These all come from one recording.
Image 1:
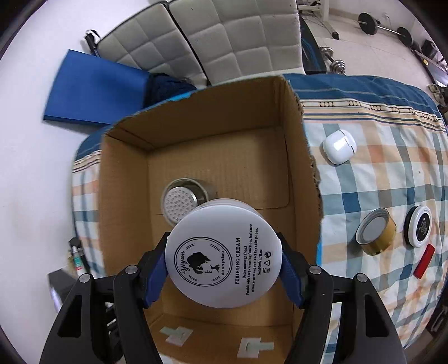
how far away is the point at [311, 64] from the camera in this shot 81.8 cm.
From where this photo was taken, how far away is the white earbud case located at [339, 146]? 20.3 cm.
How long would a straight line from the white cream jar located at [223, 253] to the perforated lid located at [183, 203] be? 13.8 cm.
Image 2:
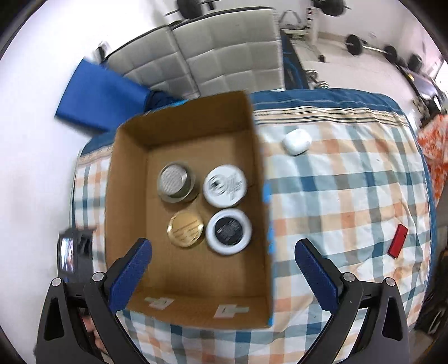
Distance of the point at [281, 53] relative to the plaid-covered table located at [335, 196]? 62.7 cm.
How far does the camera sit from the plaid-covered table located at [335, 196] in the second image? 27.5 cm.
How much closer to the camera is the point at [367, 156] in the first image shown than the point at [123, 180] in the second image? 9.5 cm.
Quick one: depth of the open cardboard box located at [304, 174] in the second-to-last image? 15.3 cm.
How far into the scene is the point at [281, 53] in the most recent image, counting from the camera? 52.2 cm.
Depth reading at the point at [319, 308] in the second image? 23.0 cm.
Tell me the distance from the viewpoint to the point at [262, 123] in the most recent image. 33.2 cm.
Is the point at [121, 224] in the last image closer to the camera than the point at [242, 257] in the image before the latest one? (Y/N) N.
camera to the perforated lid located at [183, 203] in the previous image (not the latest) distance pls 21.5 cm.
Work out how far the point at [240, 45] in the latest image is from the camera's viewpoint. 49.6 cm.
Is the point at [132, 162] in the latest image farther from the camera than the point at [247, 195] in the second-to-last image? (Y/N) Y.
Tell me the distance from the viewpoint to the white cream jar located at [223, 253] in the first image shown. 8.7 cm.
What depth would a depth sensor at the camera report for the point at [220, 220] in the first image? 8.8 cm.
